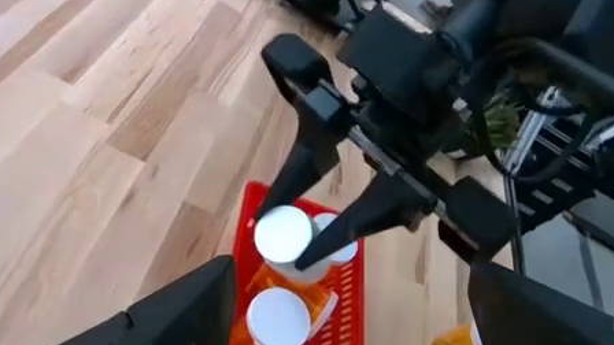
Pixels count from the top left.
> Is the white cap at pixel (278, 316) less than 40 cm from where the fingers end?
Yes.
